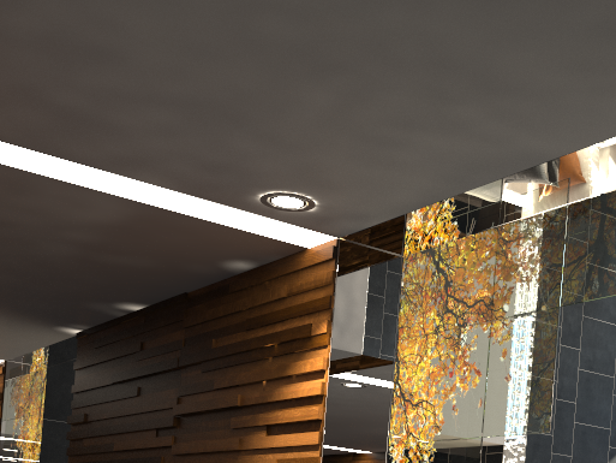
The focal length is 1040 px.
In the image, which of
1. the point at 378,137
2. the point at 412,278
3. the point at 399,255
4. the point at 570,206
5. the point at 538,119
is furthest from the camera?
the point at 412,278

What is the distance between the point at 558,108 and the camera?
9.35 ft

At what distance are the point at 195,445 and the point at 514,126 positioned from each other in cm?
237

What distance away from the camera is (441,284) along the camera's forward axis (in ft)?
18.0

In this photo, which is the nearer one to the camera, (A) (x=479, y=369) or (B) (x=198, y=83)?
(B) (x=198, y=83)

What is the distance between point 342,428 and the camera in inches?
154

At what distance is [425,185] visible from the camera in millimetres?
3467

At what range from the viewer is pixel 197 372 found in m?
4.88

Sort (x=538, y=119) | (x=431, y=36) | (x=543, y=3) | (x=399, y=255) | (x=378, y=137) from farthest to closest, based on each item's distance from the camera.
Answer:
1. (x=399, y=255)
2. (x=378, y=137)
3. (x=538, y=119)
4. (x=431, y=36)
5. (x=543, y=3)

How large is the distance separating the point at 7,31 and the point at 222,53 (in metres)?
0.52

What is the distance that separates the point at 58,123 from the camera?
328 cm

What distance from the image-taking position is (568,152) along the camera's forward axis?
3103mm

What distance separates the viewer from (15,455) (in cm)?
751

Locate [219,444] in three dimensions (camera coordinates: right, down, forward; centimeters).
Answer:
(-39, 90, 450)

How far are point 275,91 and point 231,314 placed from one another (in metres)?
1.93

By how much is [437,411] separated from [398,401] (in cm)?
36

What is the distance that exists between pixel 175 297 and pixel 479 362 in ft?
4.98

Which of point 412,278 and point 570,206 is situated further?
point 412,278

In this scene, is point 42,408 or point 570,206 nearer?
point 570,206

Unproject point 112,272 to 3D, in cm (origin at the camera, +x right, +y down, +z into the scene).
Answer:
(-89, 19, 490)

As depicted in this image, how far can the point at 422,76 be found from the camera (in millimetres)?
2759

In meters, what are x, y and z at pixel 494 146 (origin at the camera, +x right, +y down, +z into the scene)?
(0.53, -0.23, 3.12)

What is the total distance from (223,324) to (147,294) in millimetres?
655
